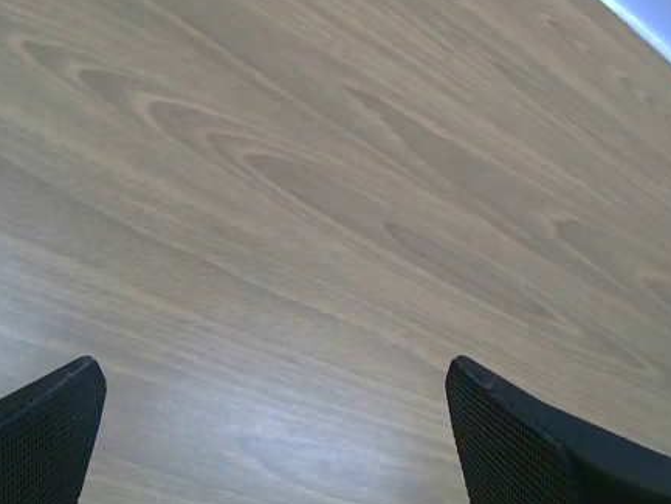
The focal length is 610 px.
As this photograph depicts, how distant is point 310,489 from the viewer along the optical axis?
0.31 m

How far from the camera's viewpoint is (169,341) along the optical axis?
0.939 ft

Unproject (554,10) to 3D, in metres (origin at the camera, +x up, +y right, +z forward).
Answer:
(0.197, 0.178, 0.520)

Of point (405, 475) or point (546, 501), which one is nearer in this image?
point (546, 501)

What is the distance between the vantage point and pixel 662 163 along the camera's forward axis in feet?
1.83

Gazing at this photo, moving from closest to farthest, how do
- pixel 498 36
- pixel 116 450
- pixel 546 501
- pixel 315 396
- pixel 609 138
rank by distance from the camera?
pixel 546 501 → pixel 116 450 → pixel 315 396 → pixel 498 36 → pixel 609 138

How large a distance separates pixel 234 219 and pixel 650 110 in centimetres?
42.7

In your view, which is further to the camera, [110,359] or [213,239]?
[213,239]

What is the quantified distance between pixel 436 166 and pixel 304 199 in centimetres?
10.7

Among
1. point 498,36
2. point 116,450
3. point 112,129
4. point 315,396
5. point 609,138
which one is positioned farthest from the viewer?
point 609,138

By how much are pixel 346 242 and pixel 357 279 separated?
0.02 metres

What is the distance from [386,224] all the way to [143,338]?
16.4 cm

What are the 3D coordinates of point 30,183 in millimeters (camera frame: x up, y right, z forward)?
(31, -139, 270)

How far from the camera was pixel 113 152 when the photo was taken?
0.29 meters

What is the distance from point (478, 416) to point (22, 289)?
0.21 m

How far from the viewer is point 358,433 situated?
33.1cm

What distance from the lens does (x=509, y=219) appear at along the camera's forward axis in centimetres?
43.4

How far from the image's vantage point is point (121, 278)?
0.923 ft

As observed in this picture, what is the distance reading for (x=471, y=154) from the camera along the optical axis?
0.43m

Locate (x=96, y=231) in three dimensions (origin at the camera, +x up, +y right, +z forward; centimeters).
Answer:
(1.0, -11.2, 28.0)

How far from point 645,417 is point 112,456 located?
1.300ft

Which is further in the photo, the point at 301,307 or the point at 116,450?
the point at 301,307

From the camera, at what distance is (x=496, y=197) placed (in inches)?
17.01
